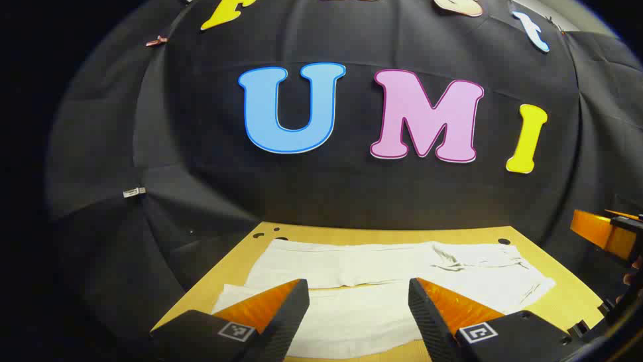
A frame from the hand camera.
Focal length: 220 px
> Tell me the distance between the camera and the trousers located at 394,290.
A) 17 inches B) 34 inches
A)
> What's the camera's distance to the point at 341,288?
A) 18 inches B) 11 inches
A)
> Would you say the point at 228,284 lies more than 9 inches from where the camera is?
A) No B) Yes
B)
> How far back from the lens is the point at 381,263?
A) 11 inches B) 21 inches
B)
